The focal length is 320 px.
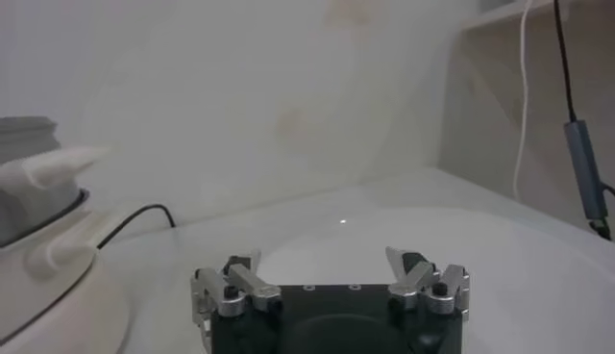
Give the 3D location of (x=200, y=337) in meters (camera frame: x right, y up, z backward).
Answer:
(-0.107, -0.151, -0.307)

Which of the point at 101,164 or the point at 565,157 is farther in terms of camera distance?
the point at 565,157

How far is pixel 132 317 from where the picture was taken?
1.171 feet

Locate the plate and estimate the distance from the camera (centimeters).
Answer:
(432, 231), 37.6 centimeters

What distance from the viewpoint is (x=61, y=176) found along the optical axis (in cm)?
23.0

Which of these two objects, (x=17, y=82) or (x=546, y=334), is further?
(x=17, y=82)

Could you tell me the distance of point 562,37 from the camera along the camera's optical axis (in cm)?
37.6

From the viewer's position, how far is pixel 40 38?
1.647 ft

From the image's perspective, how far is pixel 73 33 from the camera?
1.639 ft

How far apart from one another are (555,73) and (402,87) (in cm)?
31.2

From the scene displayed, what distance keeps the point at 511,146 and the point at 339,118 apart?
38.5cm

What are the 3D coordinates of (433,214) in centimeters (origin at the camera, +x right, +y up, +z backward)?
(15.2, -3.8, -38.9)

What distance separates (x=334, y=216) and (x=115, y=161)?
15.63 inches

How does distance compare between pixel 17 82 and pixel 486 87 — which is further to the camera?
pixel 486 87

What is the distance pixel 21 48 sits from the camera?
1.654 feet

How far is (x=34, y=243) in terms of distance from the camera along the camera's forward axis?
0.223 meters

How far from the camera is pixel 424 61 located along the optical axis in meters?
0.596

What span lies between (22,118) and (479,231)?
0.434 meters
